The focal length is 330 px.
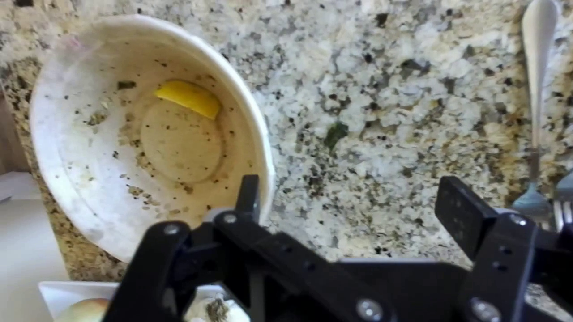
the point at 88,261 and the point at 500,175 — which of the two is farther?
the point at 88,261

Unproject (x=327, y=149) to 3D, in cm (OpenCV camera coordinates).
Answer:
(3.4, -1.1, 28.6)

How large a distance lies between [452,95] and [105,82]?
28.1 centimetres

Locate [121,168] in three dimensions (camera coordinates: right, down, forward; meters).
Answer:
(-0.156, 0.006, 0.308)

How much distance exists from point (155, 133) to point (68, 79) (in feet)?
0.260

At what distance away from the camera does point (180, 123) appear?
0.985 feet

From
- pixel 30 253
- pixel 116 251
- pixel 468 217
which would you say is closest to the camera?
pixel 468 217

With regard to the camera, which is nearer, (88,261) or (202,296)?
(202,296)

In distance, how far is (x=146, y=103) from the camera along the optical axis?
300 millimetres

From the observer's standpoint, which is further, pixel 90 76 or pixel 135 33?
pixel 90 76

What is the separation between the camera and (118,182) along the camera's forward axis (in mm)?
302

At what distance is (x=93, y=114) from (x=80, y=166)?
0.151 feet

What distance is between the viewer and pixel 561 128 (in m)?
0.241

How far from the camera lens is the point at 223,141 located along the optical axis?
29.7 centimetres

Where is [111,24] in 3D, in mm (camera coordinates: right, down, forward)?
(-121, -94, 225)

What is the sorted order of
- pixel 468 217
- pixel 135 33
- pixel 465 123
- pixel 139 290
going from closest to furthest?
pixel 139 290 < pixel 468 217 < pixel 135 33 < pixel 465 123

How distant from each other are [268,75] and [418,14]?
12.3cm

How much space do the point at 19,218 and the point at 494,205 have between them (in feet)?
5.417

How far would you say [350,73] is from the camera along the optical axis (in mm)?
262

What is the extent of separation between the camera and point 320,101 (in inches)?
10.79

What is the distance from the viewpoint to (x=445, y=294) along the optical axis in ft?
0.275

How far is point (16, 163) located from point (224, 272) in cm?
207.5

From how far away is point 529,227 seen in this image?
11.1 centimetres
